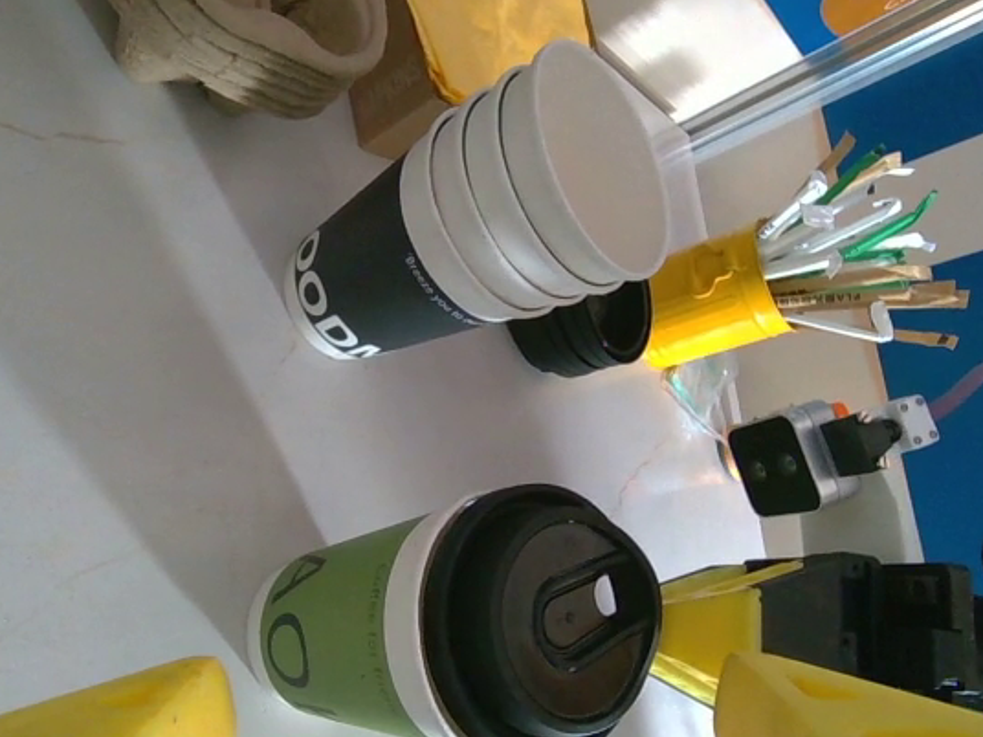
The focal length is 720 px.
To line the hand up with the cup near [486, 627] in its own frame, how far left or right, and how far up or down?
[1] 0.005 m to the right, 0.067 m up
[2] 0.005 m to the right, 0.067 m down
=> [2]
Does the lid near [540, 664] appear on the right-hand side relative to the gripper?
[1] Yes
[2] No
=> [1]
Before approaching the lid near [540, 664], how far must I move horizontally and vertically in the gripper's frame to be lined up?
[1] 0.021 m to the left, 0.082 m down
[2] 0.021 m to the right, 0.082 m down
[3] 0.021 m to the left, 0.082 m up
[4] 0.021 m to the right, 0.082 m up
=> [2]
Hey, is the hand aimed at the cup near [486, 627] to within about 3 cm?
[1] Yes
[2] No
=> [2]
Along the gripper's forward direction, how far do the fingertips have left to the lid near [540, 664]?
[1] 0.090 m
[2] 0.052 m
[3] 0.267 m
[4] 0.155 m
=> [1]
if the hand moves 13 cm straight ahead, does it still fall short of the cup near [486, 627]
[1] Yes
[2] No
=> [2]
